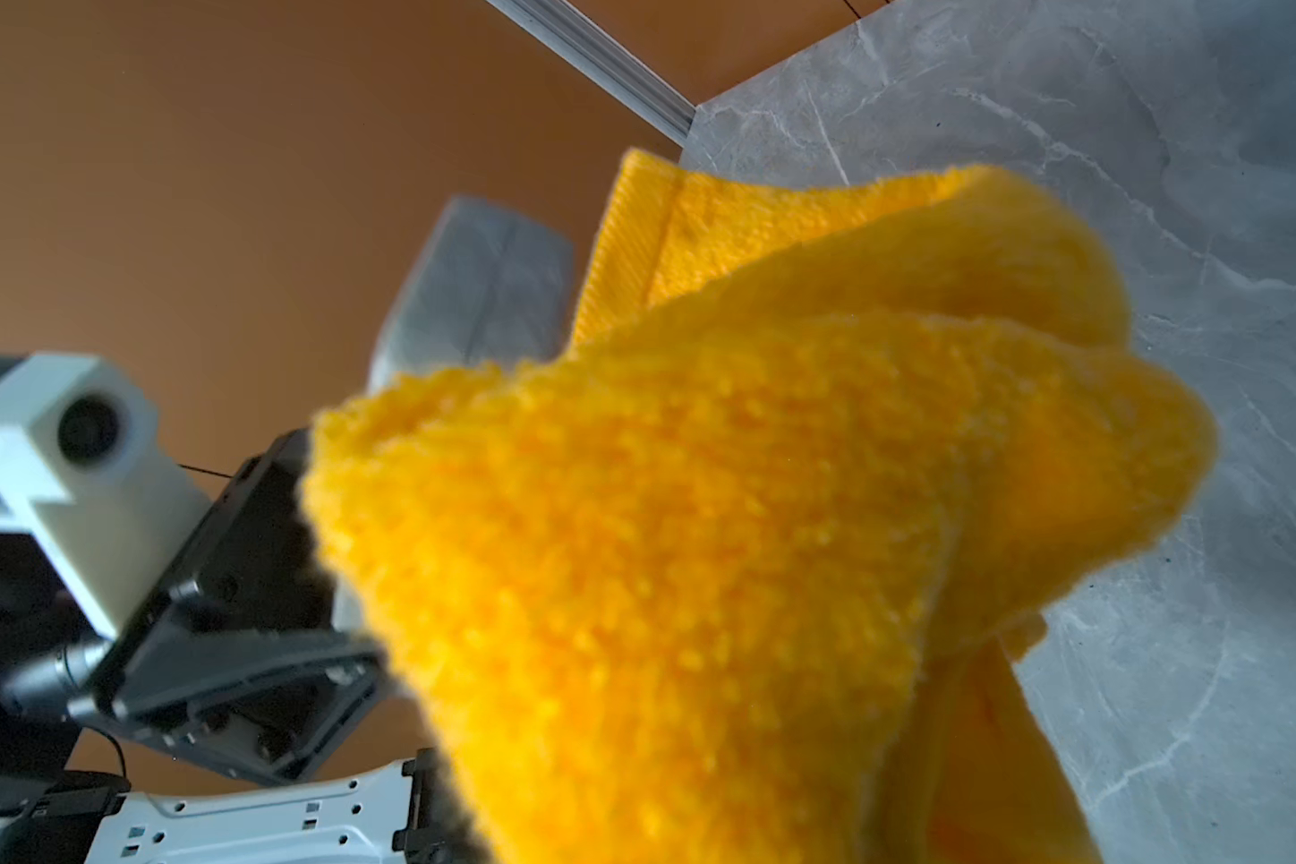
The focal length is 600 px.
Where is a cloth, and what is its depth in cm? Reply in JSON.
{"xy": [705, 552], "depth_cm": 5.0}
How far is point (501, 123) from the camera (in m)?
0.772
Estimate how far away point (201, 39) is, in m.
0.603
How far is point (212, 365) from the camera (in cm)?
63.6
